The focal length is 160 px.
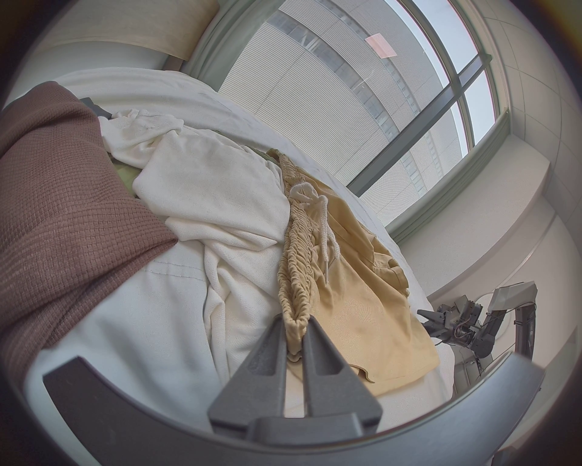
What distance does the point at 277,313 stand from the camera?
85 mm

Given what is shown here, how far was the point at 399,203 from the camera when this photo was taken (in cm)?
151.8

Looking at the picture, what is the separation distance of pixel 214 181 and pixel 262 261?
7.2 cm

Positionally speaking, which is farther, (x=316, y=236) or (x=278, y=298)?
(x=316, y=236)

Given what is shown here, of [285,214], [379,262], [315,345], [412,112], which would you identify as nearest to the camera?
[315,345]

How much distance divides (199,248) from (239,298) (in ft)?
0.12

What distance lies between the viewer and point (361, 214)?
77.2 cm

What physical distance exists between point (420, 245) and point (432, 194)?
2.122 feet

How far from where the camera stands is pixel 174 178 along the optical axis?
0.302 ft

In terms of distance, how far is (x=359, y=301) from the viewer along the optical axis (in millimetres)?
191

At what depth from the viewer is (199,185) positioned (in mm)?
101

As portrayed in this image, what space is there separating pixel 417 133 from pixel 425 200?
788 millimetres

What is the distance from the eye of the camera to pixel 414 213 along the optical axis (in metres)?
1.51

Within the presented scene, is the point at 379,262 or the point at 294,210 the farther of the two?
the point at 379,262

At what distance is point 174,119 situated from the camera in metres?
0.13

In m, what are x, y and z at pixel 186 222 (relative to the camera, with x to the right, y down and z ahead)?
(-0.061, -0.006, 0.081)

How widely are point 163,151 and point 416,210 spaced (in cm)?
208.1

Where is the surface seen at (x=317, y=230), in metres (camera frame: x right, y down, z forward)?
(0.024, -0.003, 0.144)

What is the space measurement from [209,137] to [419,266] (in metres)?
2.26

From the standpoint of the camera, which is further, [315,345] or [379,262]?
[379,262]

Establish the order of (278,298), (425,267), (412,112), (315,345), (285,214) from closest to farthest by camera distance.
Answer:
(315,345) < (278,298) < (285,214) < (412,112) < (425,267)

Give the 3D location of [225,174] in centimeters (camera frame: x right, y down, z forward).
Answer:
(-5.4, -4.9, 12.0)

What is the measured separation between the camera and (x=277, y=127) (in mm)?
951
